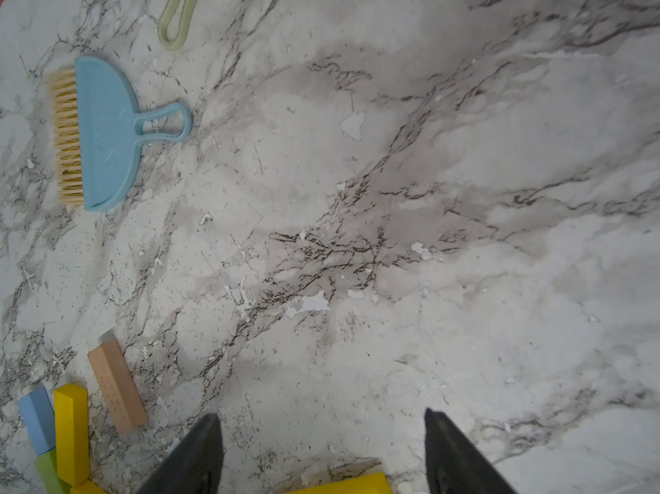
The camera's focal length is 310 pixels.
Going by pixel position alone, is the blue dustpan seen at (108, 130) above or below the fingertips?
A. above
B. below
A. above
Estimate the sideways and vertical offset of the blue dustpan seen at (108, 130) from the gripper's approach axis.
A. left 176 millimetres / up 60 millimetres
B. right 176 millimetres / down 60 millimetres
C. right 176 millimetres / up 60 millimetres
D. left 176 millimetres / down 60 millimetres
A. left 176 millimetres / up 60 millimetres
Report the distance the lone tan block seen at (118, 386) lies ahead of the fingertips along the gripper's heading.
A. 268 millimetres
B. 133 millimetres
B. 133 millimetres
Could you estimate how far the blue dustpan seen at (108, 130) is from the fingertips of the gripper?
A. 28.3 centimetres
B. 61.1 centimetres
A. 28.3 centimetres
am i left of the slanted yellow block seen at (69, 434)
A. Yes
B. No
B. No
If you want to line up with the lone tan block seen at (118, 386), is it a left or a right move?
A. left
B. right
A. left
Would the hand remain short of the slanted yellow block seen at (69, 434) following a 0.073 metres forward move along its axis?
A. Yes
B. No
A. Yes
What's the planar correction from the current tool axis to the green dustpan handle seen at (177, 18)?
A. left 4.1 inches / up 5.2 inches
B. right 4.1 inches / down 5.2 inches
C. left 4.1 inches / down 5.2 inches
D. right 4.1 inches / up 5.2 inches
A. left 4.1 inches / up 5.2 inches
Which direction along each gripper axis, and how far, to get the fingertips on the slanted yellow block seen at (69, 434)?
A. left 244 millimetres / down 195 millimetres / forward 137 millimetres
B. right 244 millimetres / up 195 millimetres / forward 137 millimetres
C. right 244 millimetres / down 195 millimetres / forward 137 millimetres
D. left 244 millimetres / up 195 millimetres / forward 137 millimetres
A. left 244 millimetres / down 195 millimetres / forward 137 millimetres
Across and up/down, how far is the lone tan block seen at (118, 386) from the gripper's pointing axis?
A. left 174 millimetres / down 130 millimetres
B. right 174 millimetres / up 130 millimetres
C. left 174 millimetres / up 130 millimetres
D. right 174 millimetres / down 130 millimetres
A. left 174 millimetres / down 130 millimetres
